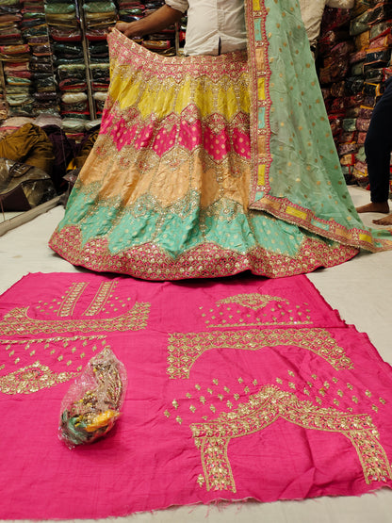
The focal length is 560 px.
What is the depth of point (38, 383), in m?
1.649
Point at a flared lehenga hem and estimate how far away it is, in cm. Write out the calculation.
Pixel: (195, 257)
Endpoints: (51, 246), (351, 257)
Apparent size = sqrt((351 - 51)^2 + (257 - 246)^2) = 300 px
True size ≈ 122.0 cm
Depth = focal length * true size / apparent size = 560 * 122.0 / 300 = 227.7 cm
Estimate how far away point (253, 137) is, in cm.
246.4
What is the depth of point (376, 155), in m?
3.139
